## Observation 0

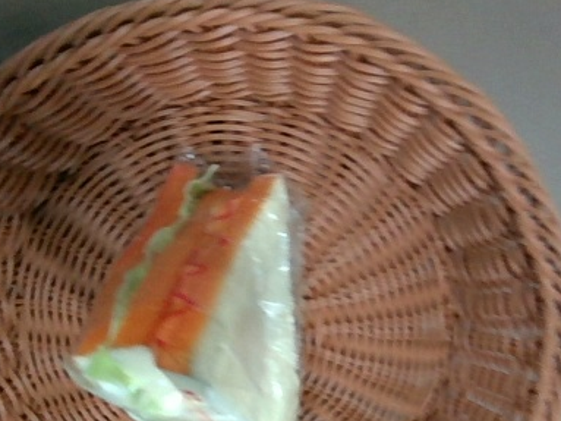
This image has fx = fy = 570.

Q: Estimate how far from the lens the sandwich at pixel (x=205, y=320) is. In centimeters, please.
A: I'd say 16.2 cm.
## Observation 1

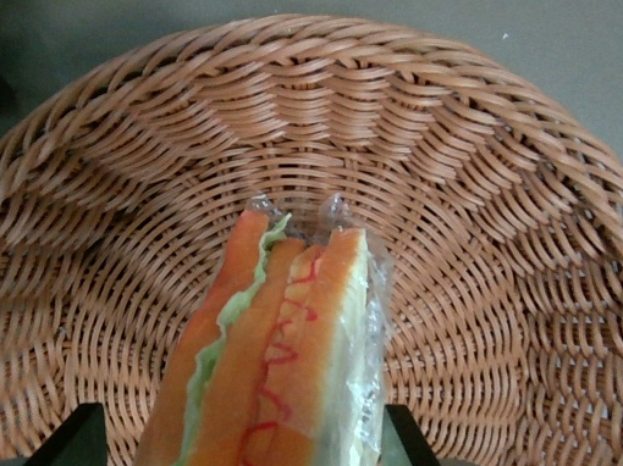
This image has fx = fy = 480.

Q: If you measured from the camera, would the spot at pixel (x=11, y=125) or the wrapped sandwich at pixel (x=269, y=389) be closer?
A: The wrapped sandwich at pixel (x=269, y=389) is closest.
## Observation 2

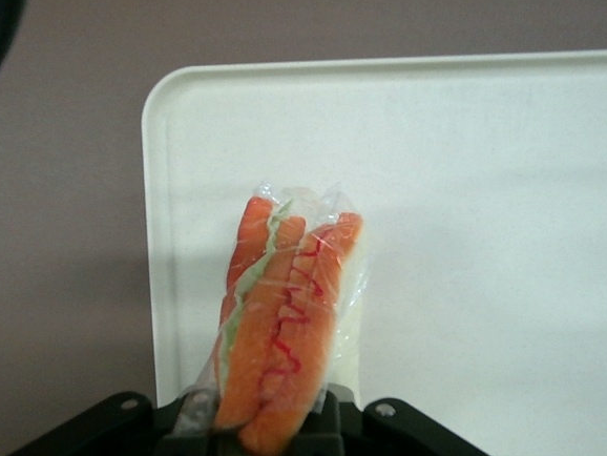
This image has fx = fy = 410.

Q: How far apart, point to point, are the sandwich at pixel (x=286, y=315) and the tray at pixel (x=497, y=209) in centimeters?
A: Roughly 17.7 cm.
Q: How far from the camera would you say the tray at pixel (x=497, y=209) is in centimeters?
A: Maybe 24.5 cm.
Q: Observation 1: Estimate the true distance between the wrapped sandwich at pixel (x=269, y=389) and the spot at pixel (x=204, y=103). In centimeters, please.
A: approx 10.7 cm
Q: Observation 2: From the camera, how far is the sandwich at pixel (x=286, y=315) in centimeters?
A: 12.4 cm from the camera.
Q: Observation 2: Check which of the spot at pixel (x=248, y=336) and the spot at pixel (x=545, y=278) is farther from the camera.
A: The spot at pixel (x=545, y=278) is deeper.
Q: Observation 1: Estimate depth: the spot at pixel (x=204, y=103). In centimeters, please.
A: Approximately 17.1 cm.
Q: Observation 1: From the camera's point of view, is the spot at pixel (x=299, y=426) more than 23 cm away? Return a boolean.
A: false
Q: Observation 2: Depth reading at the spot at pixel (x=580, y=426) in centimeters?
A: Close to 25.0 cm.
